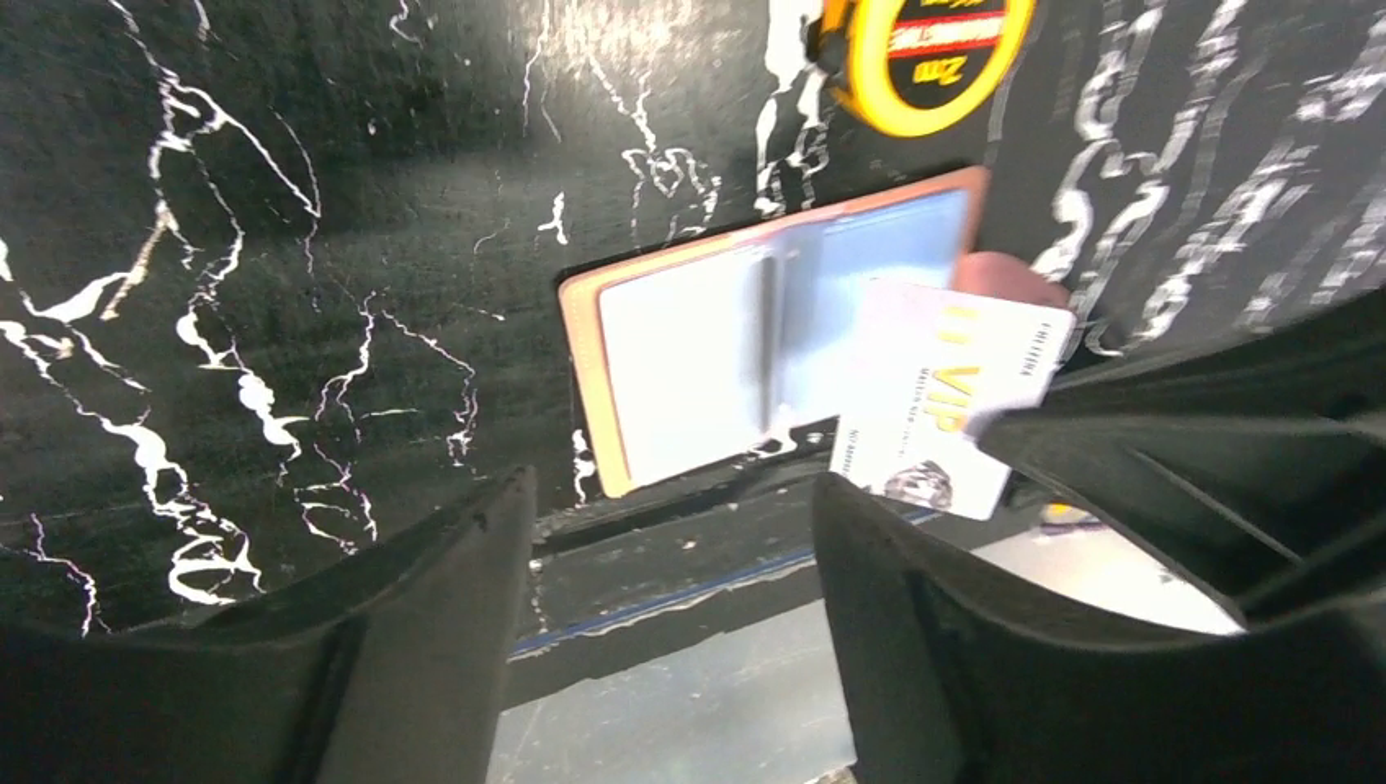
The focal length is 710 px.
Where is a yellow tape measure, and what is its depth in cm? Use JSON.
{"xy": [916, 56], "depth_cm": 19.1}
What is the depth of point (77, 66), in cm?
14.1
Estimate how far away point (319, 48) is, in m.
0.15
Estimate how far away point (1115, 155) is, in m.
0.28
